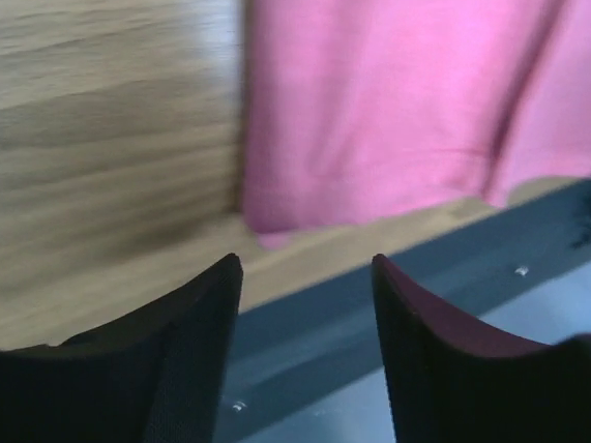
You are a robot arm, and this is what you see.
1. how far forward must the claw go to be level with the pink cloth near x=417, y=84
Roughly 0.069 m.
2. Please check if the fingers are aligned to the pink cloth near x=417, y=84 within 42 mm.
no
